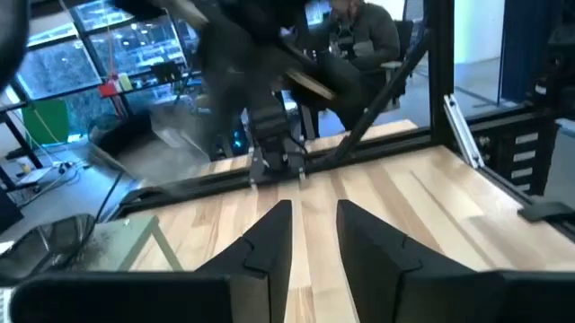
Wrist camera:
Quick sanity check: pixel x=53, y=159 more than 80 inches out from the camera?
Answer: yes
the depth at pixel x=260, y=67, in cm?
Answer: Around 21.3 centimetres.
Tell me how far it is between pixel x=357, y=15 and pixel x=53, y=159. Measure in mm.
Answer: It comes to 4925 millimetres.
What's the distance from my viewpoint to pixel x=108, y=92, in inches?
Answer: Its depth is about 173.6 inches.
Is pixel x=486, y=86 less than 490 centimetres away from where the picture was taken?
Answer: yes
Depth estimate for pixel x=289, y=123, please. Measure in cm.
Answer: It's roughly 59.7 centimetres from the lens.
